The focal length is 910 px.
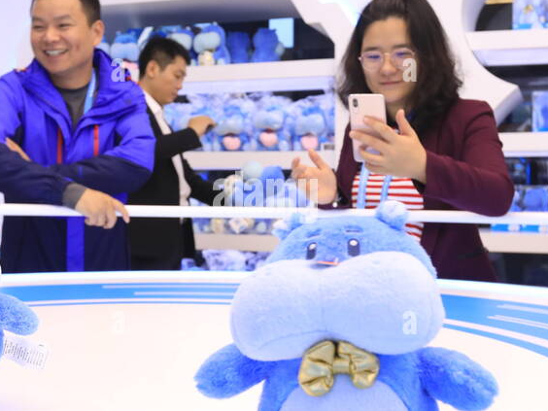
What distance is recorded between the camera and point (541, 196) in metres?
4.39

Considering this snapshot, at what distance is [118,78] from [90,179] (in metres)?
0.34

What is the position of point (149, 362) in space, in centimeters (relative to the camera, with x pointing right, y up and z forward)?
(-17, -21, 121)

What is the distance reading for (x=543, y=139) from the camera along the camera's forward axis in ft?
13.9

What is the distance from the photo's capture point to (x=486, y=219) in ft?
6.69

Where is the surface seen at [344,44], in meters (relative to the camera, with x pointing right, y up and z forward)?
(0.36, 0.82, 4.67)

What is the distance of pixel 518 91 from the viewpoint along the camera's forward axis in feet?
14.1

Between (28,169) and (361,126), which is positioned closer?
(361,126)

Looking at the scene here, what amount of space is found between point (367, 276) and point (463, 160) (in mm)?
1619

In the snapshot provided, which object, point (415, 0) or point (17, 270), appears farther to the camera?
point (17, 270)

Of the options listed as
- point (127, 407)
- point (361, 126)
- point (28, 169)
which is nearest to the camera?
point (127, 407)

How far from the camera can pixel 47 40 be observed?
2432 mm

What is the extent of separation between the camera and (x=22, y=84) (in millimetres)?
2500

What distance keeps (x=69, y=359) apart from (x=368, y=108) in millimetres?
956

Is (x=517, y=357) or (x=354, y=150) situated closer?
(x=517, y=357)

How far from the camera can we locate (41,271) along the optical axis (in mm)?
2570

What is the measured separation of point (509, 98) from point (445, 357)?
3850 mm

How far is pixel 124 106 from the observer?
2.53 meters

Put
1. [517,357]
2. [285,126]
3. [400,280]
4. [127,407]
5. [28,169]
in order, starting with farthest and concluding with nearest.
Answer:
1. [285,126]
2. [28,169]
3. [517,357]
4. [127,407]
5. [400,280]

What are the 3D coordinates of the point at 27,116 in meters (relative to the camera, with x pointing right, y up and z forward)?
(-0.67, 0.24, 2.49)

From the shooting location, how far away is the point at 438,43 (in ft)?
7.07

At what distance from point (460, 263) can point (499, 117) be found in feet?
7.64

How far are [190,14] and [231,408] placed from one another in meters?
4.51
